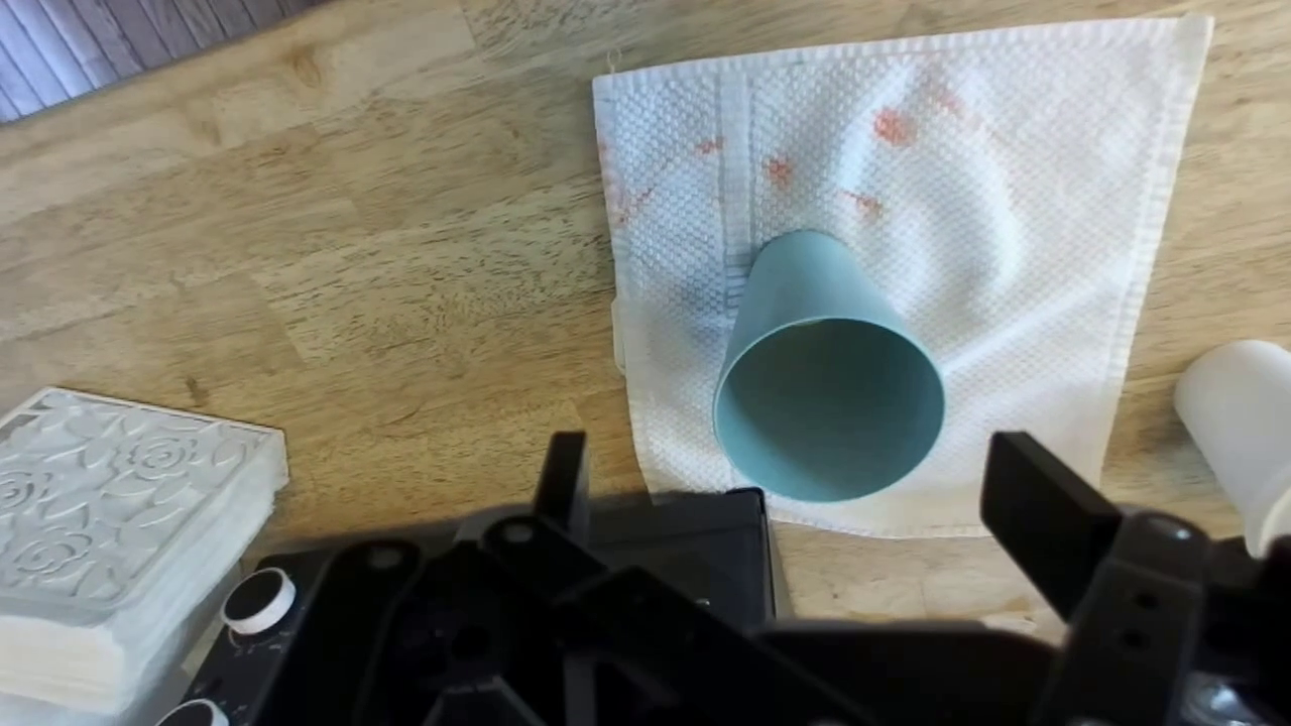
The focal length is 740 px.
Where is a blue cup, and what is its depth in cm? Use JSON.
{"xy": [831, 391], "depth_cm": 35.3}
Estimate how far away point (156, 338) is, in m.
0.469
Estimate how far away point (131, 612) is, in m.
0.374
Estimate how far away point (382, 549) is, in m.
0.107
